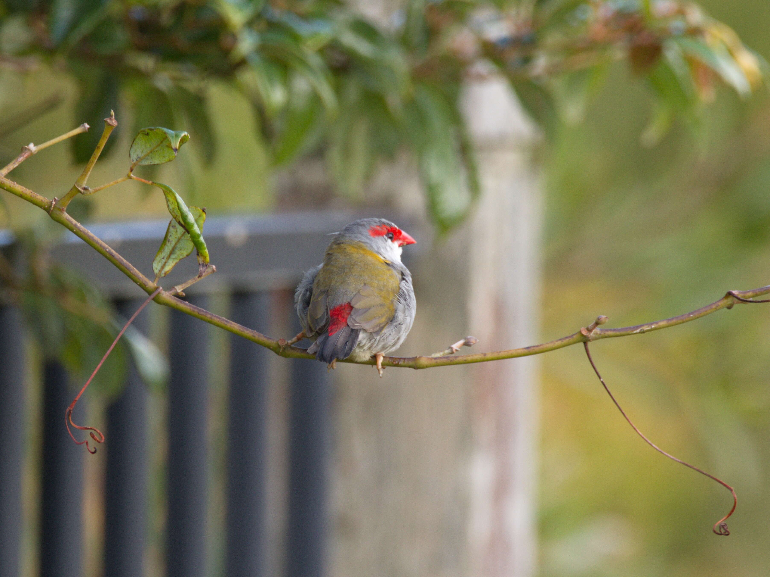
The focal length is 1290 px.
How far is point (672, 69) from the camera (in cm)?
111.9
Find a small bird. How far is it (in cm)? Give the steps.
Location: (358, 294)
Opposite edges: (332, 367), (384, 220)
Span in the image = sqrt((384 - 332)^2 + (367 - 220)^2) = 156 px
Real span ≈ 9.6 cm
Depth = focal length * real span / span in the image = 1290 * 9.6 / 156 = 79.4 cm
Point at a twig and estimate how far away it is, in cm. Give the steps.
Location: (721, 523)
Opposite edges: (584, 343), (729, 533)
Span in the image = sqrt((729 - 584)^2 + (533 - 343)^2) = 239 px
Real span ≈ 12.2 cm
Depth = focal length * real span / span in the image = 1290 * 12.2 / 239 = 65.8 cm
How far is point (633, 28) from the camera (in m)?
1.116
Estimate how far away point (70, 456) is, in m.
1.193
